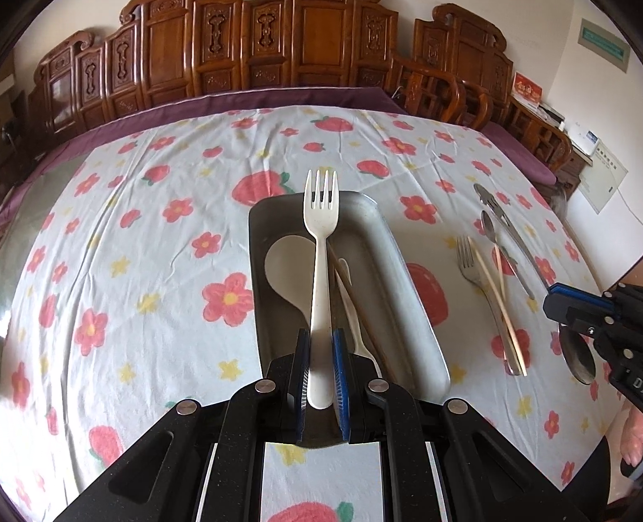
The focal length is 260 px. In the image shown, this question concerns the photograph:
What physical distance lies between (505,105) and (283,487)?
1.832 meters

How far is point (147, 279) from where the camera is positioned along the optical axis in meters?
0.228

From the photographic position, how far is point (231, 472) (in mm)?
42

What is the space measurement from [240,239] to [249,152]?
7.35 inches

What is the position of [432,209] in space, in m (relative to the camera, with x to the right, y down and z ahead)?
(0.156, -0.073, 0.331)

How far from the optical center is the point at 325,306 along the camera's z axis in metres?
0.133

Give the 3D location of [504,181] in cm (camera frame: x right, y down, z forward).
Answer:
(39.6, -17.8, 43.3)

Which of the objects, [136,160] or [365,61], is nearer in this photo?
[136,160]

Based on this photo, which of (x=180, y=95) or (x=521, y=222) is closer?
(x=521, y=222)

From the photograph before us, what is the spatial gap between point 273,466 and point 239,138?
0.466 m

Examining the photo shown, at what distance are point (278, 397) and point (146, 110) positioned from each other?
1.297 meters

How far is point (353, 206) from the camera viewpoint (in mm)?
255

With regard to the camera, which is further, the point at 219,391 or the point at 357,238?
the point at 357,238

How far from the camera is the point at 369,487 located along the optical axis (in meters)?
0.138

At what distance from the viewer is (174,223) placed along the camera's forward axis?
0.276 metres

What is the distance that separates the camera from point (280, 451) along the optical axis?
0.154 meters

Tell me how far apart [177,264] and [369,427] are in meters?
0.250

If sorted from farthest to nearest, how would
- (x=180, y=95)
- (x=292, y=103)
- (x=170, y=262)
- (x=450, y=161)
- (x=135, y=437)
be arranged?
(x=180, y=95), (x=292, y=103), (x=450, y=161), (x=170, y=262), (x=135, y=437)

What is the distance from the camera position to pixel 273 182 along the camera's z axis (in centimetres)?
33.0

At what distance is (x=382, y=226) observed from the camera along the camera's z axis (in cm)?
23.1

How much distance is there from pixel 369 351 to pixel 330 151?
317 mm

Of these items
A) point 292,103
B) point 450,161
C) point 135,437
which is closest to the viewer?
point 135,437

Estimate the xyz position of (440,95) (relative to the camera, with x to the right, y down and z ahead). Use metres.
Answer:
(0.410, -0.580, 0.680)
